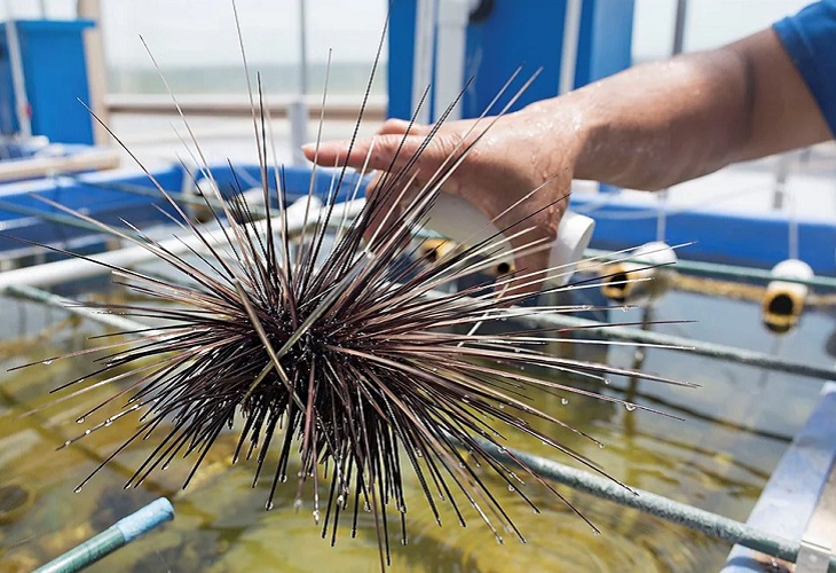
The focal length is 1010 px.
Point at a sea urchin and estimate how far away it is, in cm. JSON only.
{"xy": [337, 351], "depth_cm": 51.9}
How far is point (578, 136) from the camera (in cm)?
68.8
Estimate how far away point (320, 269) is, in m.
0.55
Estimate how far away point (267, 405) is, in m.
0.54
